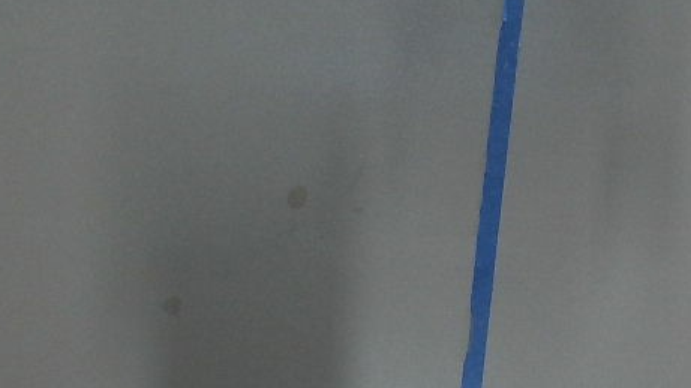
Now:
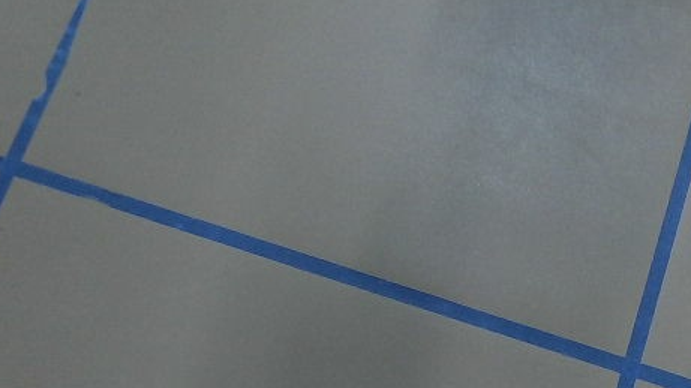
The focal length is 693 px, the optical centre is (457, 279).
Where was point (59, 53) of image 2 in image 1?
out of view
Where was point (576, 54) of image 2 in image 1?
out of view
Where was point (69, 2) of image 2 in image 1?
out of view
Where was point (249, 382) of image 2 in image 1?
[46, 47]
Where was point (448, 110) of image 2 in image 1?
out of view
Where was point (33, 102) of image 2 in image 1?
out of view
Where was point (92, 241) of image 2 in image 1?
out of view
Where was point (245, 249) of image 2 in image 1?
out of view
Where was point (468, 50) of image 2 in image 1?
out of view
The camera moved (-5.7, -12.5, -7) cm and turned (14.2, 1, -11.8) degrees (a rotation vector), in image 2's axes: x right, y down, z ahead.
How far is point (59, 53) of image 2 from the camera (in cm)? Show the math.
Match in image 1: out of view, so can't triangulate
Estimated depth ≈ 44.0 cm
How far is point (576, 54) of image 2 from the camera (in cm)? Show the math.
Match in image 1: out of view, so can't triangulate
Estimated depth ≈ 45.5 cm
